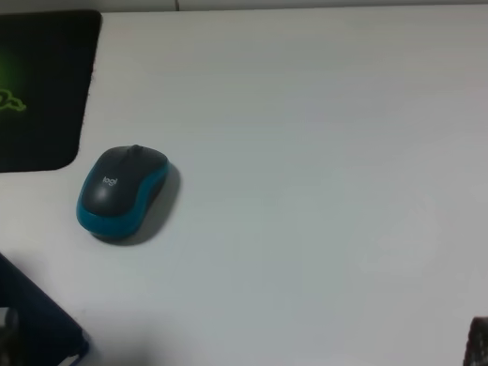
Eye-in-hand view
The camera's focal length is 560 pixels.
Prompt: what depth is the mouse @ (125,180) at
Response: 43.4 centimeters.

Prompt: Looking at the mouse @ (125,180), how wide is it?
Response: 5.3 centimeters.

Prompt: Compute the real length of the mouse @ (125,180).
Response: 8.4 centimeters.

